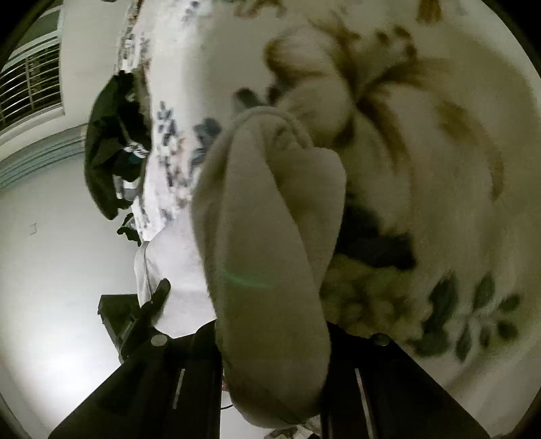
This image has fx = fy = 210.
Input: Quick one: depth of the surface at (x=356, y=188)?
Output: roughly 4.0 inches
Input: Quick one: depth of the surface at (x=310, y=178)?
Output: roughly 3.9 inches
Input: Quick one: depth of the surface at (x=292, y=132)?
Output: roughly 4.2 inches
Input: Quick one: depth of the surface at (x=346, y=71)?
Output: roughly 3.3 inches
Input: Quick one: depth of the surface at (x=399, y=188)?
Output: roughly 3.4 inches
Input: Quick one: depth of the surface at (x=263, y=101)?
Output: roughly 5.2 inches
